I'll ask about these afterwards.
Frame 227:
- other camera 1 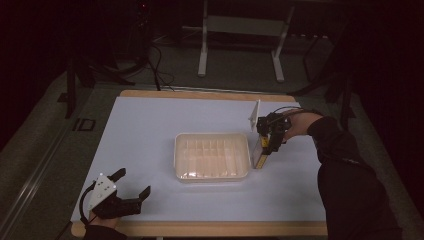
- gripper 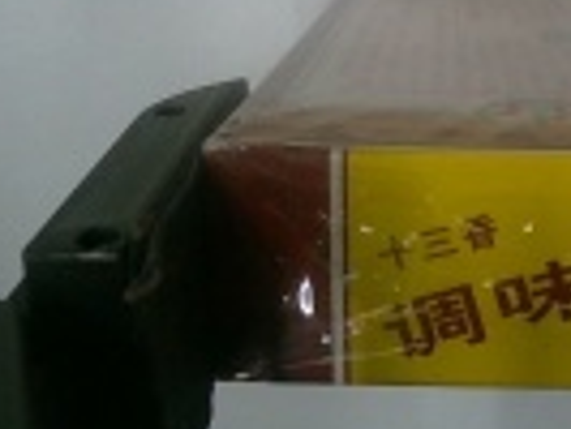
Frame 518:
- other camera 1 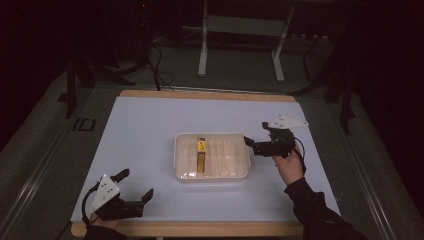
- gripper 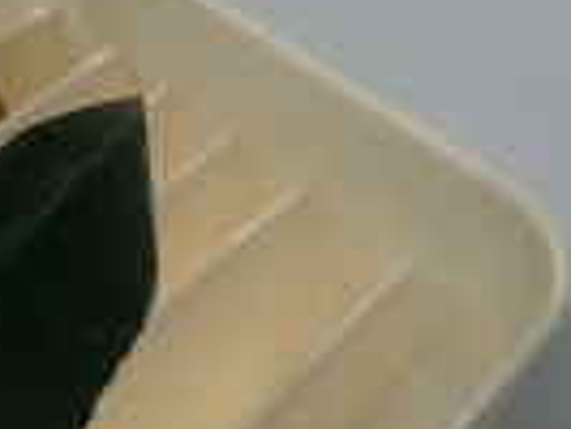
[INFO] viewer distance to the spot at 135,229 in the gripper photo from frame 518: 9.2 centimeters
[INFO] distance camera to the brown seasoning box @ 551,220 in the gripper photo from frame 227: 7.5 centimeters
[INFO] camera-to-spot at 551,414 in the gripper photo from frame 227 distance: 23.6 centimeters
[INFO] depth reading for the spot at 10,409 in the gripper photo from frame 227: 6.5 centimeters
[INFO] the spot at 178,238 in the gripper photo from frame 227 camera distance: 7.7 centimeters
